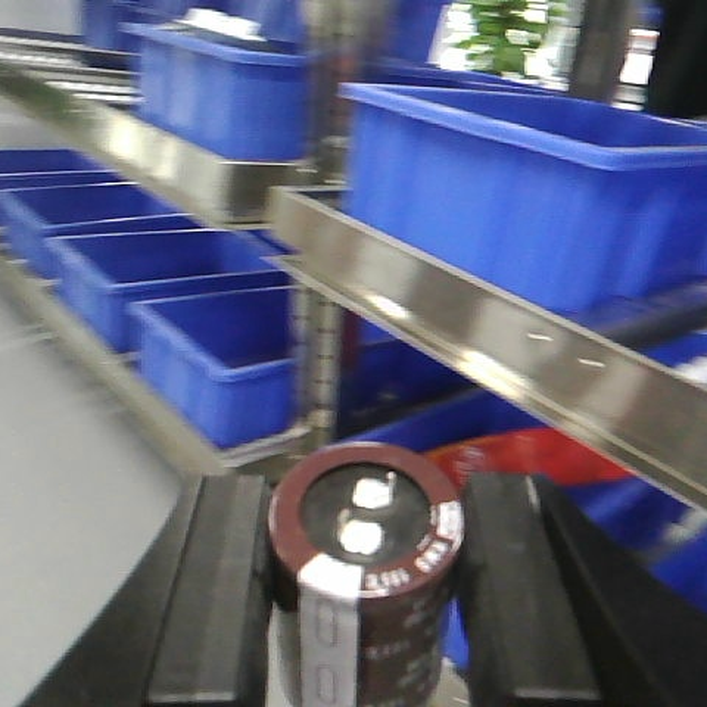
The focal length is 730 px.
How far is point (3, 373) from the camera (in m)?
2.072
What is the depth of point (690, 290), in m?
0.809
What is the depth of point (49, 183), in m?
2.266
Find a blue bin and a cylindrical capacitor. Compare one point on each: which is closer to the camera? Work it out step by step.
Blue bin: at (131, 264), depth ≈ 188.4 cm
Cylindrical capacitor: at (367, 516), depth ≈ 10.9 cm
Compare the depths: 10.9 < 188.4
Answer: cylindrical capacitor
